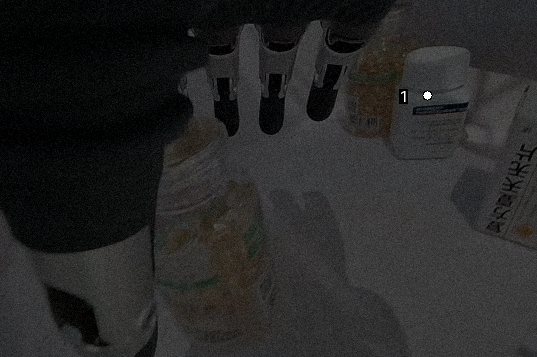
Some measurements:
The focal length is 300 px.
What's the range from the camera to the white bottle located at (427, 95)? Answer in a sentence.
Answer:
I'd estimate 19.8 centimetres.
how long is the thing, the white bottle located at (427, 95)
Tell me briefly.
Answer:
Best guess, 7.4 centimetres.
